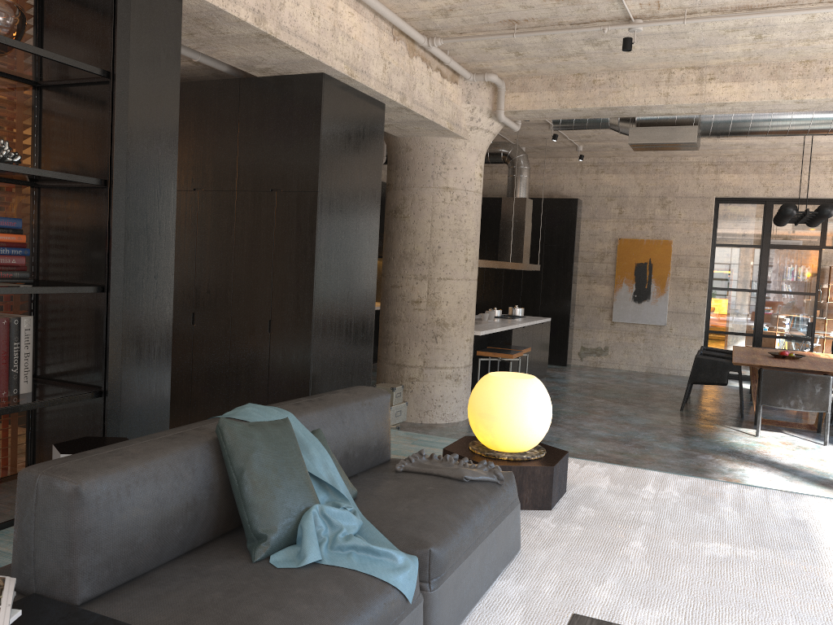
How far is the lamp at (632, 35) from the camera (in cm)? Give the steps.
Edges: (639, 19), (624, 51)
Physical span ~ 27.5 cm
Span in the image = sqrt((639 - 624)**2 + (51 - 19)**2) = 35 px
Focal length ~ 720 px
Depth = focal length * physical span / span in the image = 720 * 27.5 / 35 = 565.7 cm
